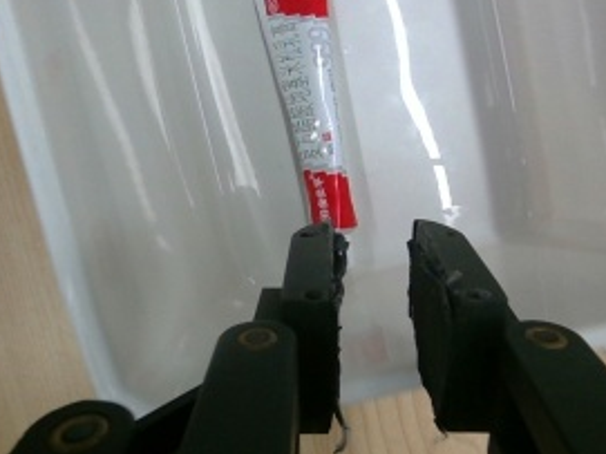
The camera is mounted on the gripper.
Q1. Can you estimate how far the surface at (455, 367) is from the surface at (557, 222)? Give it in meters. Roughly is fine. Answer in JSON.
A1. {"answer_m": 0.19}

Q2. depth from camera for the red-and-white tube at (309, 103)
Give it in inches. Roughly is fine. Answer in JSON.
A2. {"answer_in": 9}

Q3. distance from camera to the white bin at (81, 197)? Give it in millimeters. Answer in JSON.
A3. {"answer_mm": 244}

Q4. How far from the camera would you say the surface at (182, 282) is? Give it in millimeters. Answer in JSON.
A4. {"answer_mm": 246}

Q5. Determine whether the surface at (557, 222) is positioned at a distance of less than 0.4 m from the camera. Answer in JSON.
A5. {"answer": true}

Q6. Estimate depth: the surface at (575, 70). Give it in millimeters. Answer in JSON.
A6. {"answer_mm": 225}

